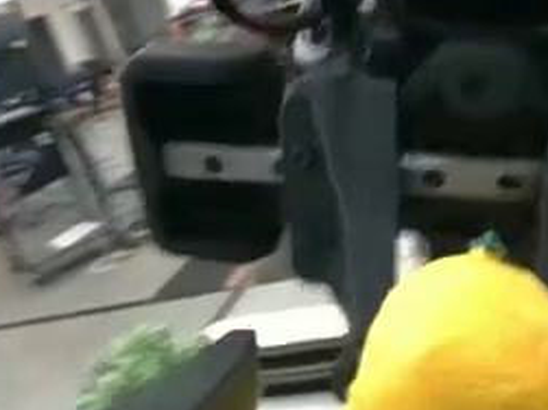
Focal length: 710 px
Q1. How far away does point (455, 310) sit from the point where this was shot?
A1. about 102 millimeters

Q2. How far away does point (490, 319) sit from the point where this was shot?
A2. about 100 millimeters

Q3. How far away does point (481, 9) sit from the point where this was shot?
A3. about 170 millimeters

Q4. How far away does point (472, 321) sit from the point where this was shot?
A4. about 100 millimeters

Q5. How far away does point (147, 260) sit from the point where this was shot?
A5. about 3914 millimeters

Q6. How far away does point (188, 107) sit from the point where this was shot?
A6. about 199 millimeters

